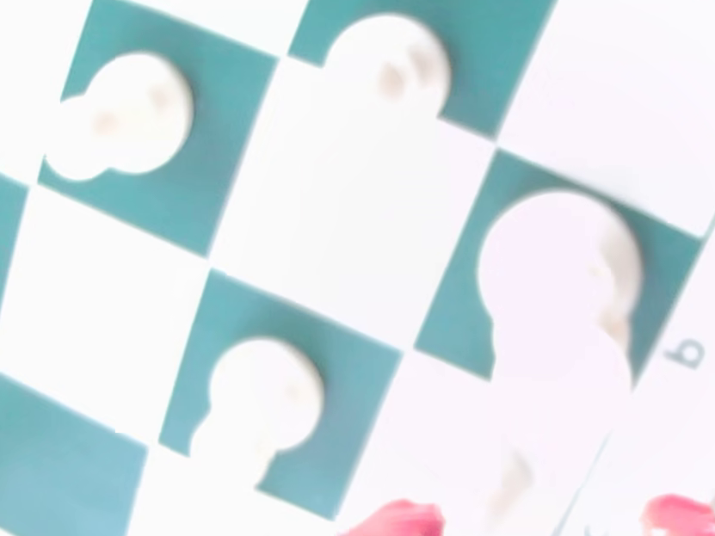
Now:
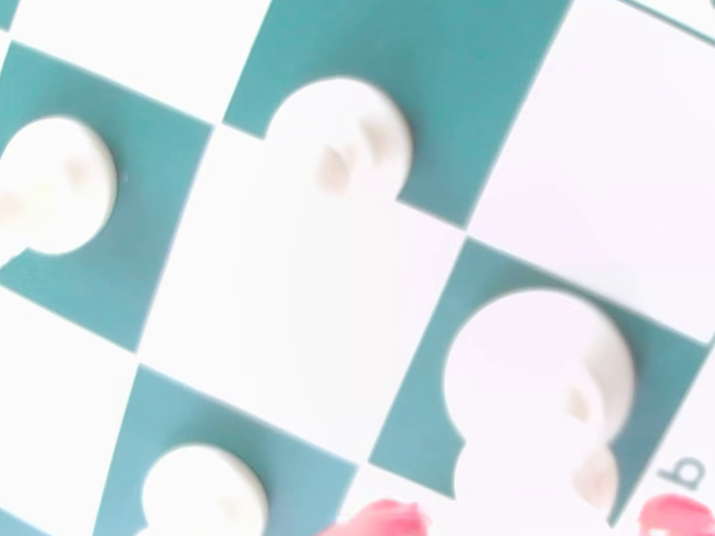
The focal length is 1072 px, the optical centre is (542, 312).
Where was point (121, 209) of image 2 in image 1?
[197, 132]
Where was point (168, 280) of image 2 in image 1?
[237, 192]
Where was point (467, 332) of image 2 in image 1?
[498, 228]
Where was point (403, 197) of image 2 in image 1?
[443, 115]
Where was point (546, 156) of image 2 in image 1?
[562, 78]
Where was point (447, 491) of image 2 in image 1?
[483, 372]
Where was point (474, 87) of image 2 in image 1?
[500, 22]
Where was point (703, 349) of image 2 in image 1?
[699, 242]
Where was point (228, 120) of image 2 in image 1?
[292, 52]
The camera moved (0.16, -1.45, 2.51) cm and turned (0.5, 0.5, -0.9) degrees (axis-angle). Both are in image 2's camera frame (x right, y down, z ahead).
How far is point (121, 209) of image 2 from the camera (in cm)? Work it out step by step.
Match in image 1: (197, 132)
Lens distortion: too large to triangulate
Depth: about 14.0 cm
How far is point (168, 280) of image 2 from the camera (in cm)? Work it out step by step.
Match in image 1: (237, 192)
Lens distortion: too large to triangulate
Depth: about 14.3 cm
